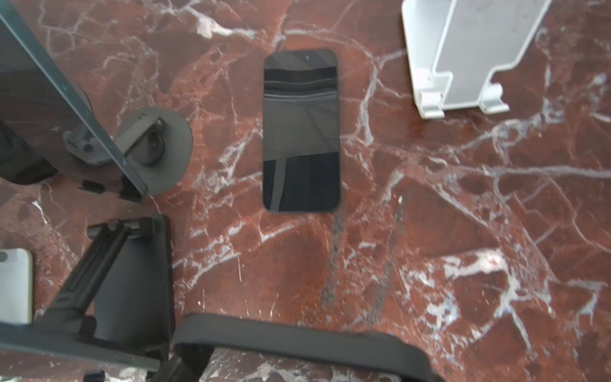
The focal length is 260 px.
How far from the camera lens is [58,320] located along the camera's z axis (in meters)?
0.148

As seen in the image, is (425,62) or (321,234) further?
(425,62)

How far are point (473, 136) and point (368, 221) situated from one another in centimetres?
12.1

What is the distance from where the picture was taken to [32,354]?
109 mm

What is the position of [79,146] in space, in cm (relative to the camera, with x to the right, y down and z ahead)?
(-14.8, -2.7, 16.4)

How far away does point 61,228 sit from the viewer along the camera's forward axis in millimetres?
242

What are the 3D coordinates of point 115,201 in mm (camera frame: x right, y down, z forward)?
(-187, 10, 245)

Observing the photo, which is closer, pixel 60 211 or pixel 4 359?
pixel 4 359

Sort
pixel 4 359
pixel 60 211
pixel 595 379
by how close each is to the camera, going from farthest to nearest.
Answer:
pixel 60 211
pixel 595 379
pixel 4 359

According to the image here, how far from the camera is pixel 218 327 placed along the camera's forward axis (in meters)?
0.078

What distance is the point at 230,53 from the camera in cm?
27.3

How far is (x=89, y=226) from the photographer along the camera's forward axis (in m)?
0.223

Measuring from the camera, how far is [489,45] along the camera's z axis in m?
0.204

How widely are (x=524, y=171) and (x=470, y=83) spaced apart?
0.291ft

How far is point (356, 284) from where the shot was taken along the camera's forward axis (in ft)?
0.729

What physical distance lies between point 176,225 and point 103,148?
96mm

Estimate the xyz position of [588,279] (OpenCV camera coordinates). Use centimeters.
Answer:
(23.1, 6.9, 21.8)

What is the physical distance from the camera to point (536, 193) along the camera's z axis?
23.4 cm

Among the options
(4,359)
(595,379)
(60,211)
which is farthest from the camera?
(60,211)

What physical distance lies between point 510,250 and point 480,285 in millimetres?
39

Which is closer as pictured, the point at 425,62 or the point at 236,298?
the point at 236,298

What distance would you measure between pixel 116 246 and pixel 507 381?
12.95 inches

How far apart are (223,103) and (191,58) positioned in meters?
0.061
